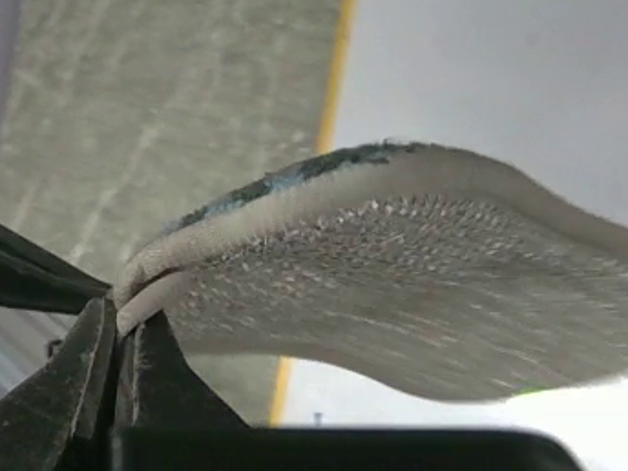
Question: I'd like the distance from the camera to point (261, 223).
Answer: 14.3 centimetres

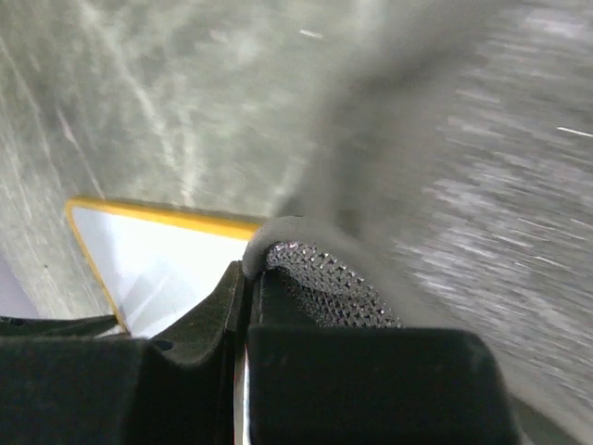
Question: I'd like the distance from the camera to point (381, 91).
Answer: 9.7 centimetres

